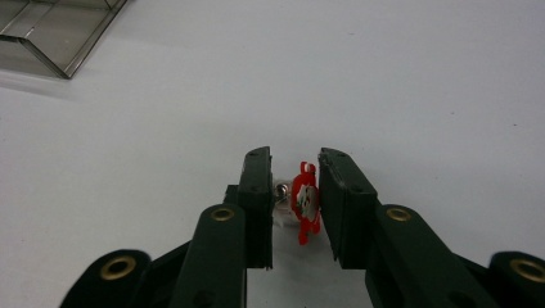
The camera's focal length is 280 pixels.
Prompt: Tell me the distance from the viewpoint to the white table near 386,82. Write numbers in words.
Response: fifteen centimetres

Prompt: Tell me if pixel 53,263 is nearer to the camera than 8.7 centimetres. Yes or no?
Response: no

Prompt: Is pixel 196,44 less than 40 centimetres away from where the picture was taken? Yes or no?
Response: yes

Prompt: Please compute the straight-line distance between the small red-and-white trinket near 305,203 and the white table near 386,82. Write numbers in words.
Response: ten centimetres

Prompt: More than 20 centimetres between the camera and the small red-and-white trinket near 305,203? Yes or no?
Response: no

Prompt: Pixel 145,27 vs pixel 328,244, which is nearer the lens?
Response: pixel 328,244

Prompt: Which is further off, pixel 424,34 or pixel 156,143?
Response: pixel 424,34

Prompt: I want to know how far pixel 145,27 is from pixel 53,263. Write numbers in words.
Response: sixteen centimetres

